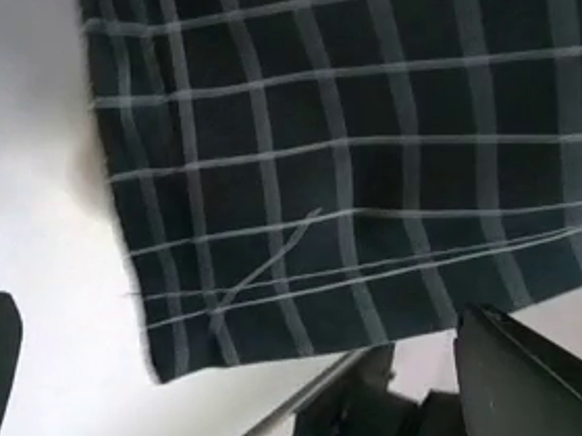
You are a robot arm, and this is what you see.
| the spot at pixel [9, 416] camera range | 36.1cm |
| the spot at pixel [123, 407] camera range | 44.0cm |
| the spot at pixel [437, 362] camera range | 99.8cm |
